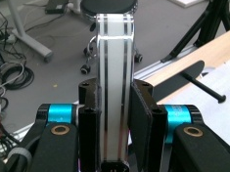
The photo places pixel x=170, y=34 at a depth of 1.8 metres.
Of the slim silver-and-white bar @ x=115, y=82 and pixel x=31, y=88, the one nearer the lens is the slim silver-and-white bar @ x=115, y=82.
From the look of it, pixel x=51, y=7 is 2.0 metres from the camera.
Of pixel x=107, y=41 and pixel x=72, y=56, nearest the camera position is pixel x=107, y=41.
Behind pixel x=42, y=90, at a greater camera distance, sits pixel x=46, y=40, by 0.4 metres.
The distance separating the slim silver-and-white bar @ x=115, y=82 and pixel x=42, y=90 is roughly 1.3 metres.
